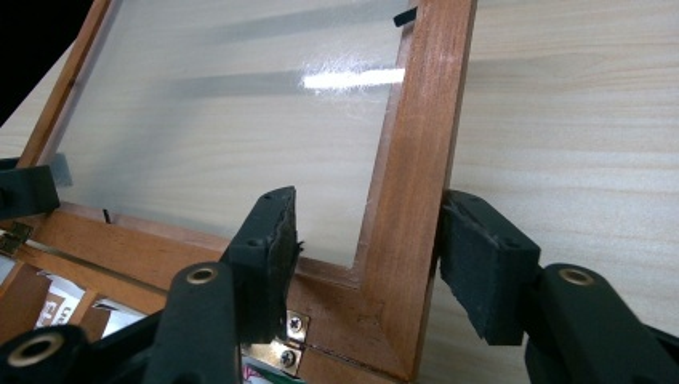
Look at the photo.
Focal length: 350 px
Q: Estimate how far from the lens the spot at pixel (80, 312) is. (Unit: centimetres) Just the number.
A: 12.6
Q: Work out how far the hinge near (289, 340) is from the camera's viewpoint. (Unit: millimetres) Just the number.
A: 84
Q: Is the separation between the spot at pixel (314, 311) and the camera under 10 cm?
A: yes
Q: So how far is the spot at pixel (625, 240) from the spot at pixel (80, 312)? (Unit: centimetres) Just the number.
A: 19.9
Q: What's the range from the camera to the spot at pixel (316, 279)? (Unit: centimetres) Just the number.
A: 9.0
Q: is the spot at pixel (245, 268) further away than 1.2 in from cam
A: yes
